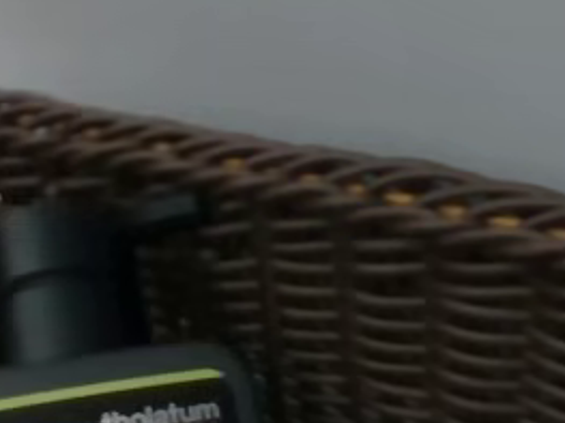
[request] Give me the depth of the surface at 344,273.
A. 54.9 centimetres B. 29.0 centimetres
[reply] B.
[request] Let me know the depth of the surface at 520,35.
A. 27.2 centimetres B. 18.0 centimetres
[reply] A.
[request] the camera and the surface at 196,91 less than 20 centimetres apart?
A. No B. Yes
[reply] A.
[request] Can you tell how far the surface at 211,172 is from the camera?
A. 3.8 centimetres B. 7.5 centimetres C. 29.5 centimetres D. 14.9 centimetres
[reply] C.
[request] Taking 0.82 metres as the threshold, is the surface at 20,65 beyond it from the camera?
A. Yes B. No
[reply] B.
